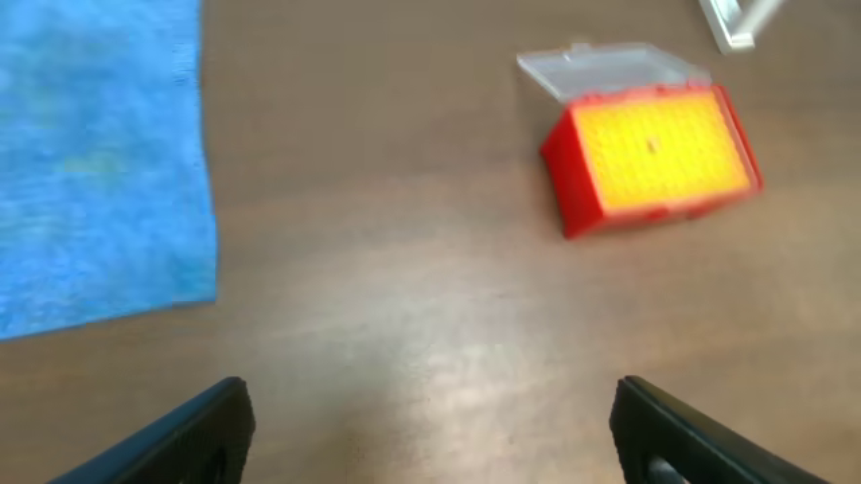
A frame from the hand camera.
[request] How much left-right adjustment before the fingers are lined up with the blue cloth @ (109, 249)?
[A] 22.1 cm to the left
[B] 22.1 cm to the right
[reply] A
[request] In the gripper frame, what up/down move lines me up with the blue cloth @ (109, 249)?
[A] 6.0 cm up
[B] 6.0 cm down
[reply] B
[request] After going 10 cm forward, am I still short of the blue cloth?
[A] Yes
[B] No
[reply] A
